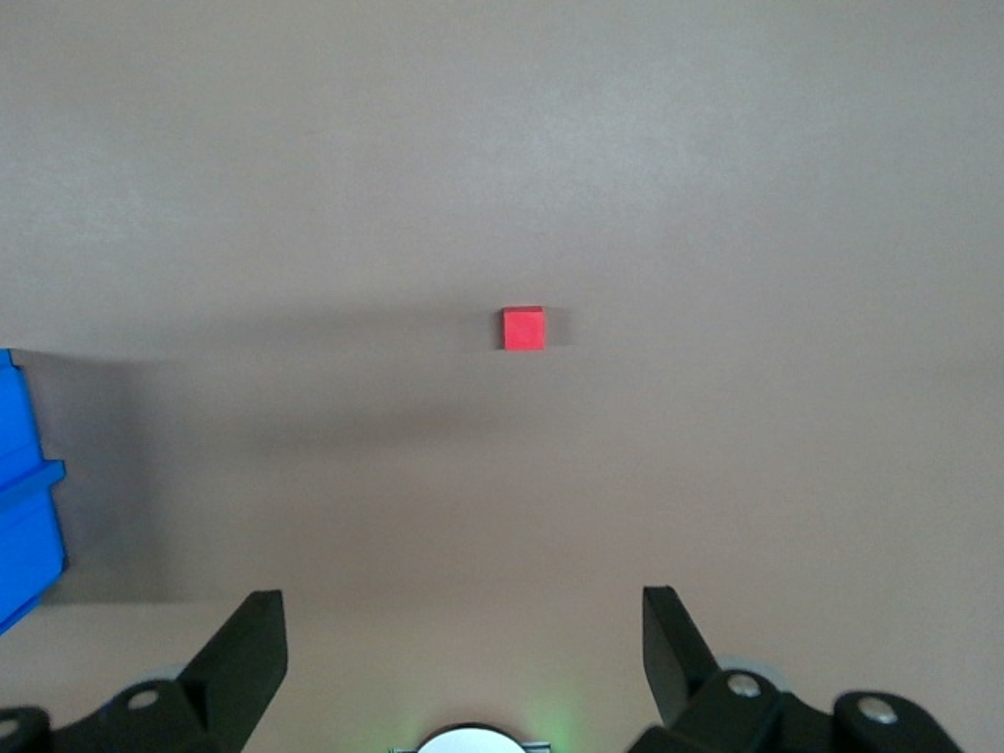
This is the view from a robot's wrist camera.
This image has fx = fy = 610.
<question>Before I pick it up, is the red cube near <524, 325> wider than 7 centimetres?</question>
<answer>No.</answer>
